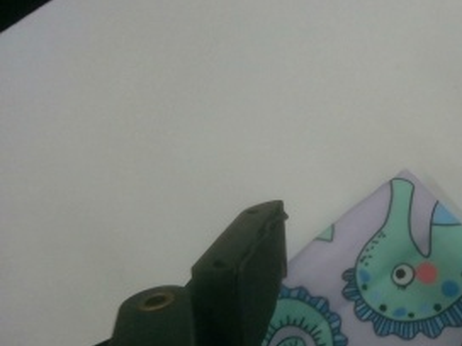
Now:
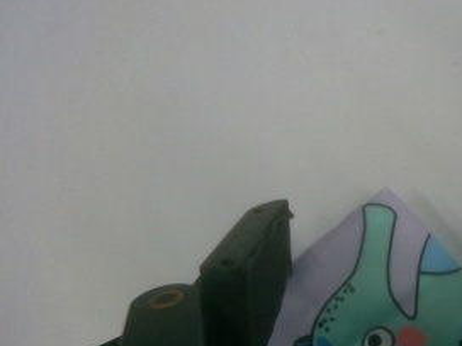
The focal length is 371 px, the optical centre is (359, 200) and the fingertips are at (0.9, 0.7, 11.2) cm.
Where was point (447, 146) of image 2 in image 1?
[451, 145]
